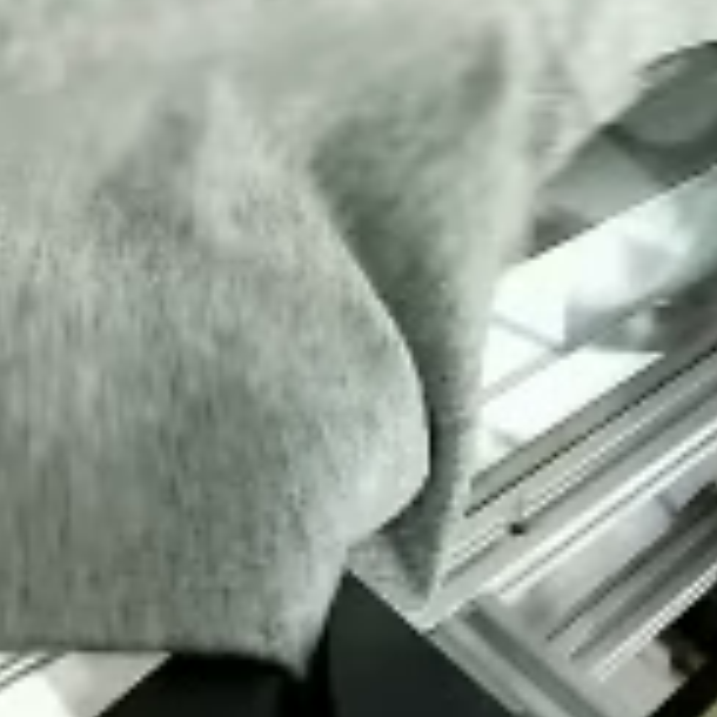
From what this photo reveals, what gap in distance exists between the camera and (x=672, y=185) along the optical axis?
0.332 metres

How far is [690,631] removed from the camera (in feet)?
2.083

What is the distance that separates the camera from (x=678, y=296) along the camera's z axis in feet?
1.269

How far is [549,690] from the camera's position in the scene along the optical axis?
0.337m

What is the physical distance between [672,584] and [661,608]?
0.042 ft

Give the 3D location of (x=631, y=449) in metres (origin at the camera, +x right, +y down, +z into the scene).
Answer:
(0.079, 0.026, 0.412)

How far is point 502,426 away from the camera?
346 mm

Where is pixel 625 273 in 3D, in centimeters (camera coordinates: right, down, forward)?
(6.4, -2.1, 34.4)

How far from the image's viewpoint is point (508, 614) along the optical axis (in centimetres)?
35.3

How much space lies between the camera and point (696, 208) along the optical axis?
0.352 m

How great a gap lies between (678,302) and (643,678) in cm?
30.4

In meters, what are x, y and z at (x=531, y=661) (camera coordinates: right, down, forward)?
(0.042, 0.074, 0.342)

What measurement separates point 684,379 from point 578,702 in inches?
5.21

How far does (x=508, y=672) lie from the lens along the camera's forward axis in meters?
0.340

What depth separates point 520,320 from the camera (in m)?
0.314
